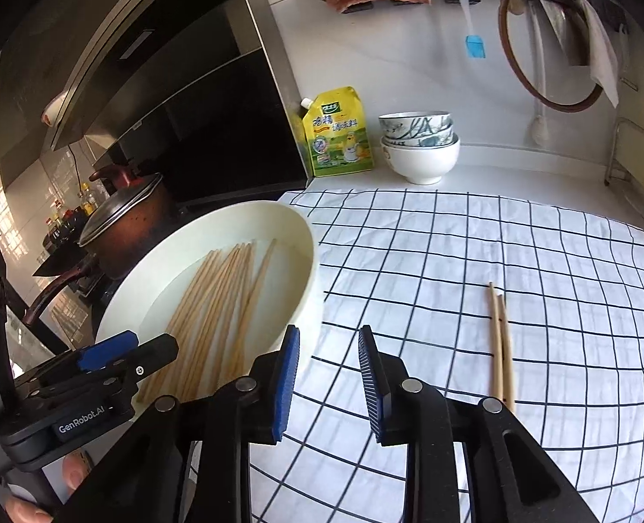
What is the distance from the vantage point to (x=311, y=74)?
42.4 centimetres

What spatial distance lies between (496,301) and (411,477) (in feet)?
0.742

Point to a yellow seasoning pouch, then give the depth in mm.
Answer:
[336,133], 477 mm

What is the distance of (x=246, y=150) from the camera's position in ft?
1.645

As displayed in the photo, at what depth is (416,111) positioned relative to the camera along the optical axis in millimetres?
413

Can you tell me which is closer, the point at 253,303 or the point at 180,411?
the point at 180,411

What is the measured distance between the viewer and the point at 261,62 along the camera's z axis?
0.358 metres

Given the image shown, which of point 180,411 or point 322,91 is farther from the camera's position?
point 322,91

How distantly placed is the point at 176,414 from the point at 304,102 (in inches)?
21.12

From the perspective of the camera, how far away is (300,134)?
18.66 inches

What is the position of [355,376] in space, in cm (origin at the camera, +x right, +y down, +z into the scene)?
(2.8, 9.7, 20.8)

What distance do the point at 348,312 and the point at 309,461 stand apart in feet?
0.479

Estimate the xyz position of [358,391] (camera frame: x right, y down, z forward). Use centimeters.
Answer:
(2.9, 10.6, 19.6)

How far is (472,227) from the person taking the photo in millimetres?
298

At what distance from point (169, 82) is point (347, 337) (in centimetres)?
62.7

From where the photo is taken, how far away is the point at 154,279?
0.328 metres

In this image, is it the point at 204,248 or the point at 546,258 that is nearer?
the point at 546,258

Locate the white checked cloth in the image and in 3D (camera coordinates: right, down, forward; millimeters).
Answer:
[521,247], at (239, -20, 253)

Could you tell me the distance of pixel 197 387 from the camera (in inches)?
8.09

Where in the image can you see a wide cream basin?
(307, 256)

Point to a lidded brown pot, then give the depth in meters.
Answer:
(124, 221), 0.298 meters
